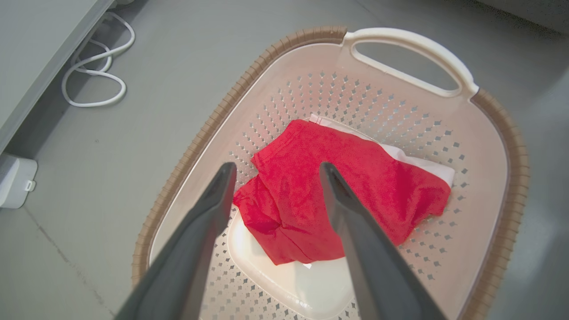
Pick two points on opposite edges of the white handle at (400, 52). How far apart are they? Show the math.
Physical size: about 10.6 cm
Opposite edges: (354, 32), (477, 85)
Apparent size = sqrt((477 - 354)^2 + (85 - 32)^2) = 134 px
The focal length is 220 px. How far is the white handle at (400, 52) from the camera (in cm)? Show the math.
Depth = focal length * physical size / apparent size = 220 * 10.6 / 134 = 17.4 cm
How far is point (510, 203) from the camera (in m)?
0.145
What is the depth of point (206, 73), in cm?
38.8
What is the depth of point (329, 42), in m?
0.199
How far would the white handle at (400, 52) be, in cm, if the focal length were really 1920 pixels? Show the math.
Depth = focal length * physical size / apparent size = 1920 * 10.6 / 134 = 151.9 cm
